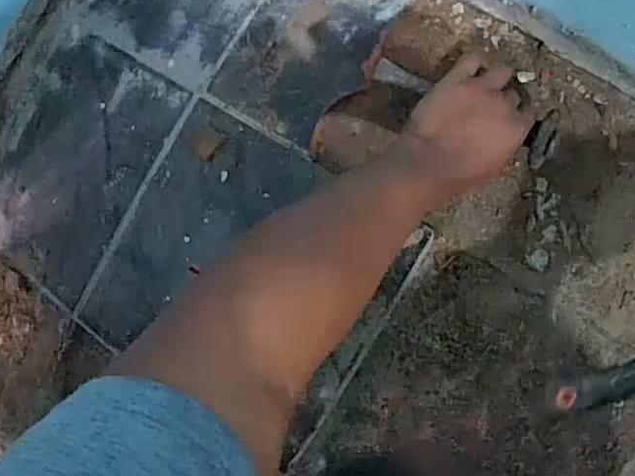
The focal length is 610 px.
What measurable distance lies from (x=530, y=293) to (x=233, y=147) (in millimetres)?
347

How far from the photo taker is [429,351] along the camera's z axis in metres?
0.613

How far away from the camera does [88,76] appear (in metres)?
0.701

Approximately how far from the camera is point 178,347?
27.5cm

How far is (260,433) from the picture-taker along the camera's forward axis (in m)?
0.254

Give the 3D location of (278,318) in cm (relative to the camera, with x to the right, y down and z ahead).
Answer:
(-1.9, 4.0, 29.5)

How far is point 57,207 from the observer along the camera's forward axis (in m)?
0.695

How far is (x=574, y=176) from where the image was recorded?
22.90 inches

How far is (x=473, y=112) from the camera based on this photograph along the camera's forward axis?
474mm

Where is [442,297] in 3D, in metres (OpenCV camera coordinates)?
(0.127, 0.062, 0.611)

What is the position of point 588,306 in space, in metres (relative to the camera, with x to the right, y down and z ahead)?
(0.273, 0.076, 0.573)

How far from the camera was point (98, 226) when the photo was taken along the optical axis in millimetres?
683

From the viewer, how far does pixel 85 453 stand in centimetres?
21.1
